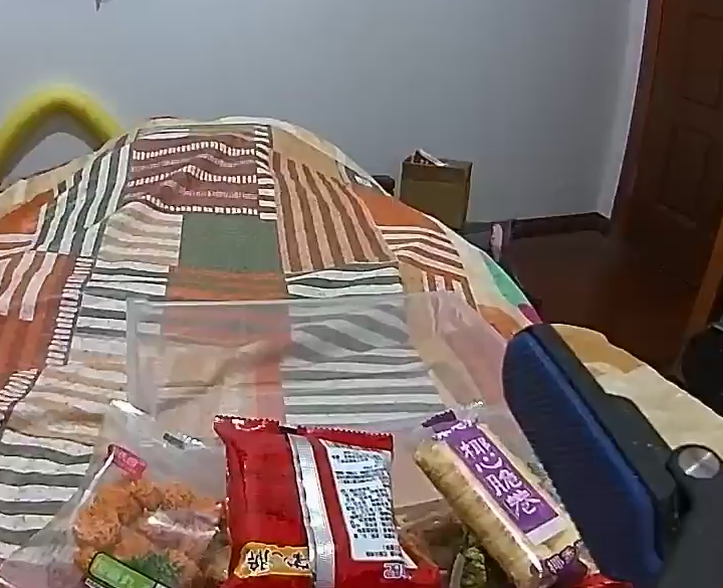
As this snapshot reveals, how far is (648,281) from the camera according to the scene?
7.231 feet

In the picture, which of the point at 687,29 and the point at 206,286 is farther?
the point at 687,29

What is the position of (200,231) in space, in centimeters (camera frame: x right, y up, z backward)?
(-17.9, 6.8, -67.1)

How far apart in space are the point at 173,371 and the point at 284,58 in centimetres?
143.1

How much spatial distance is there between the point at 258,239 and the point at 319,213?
0.101m

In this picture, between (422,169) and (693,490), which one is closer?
(693,490)

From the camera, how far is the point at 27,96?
4.688 feet

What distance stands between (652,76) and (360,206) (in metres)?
1.916

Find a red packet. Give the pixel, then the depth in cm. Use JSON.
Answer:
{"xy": [311, 520], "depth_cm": 23.9}

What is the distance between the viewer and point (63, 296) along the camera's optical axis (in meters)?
0.525

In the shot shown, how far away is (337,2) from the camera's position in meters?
1.672

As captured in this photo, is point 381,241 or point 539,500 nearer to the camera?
point 539,500

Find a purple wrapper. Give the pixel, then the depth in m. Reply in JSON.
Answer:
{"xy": [502, 495], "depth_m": 0.282}

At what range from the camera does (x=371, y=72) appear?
182.5 cm

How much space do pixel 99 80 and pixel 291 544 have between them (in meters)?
1.590

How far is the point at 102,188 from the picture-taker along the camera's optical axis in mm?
722

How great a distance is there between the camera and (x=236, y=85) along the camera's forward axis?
1.670 meters

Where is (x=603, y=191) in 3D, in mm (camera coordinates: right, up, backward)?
(1063, 393, -2529)

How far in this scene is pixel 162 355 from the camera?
1.599 ft

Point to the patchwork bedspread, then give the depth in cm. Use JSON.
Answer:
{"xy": [226, 229], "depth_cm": 68.5}
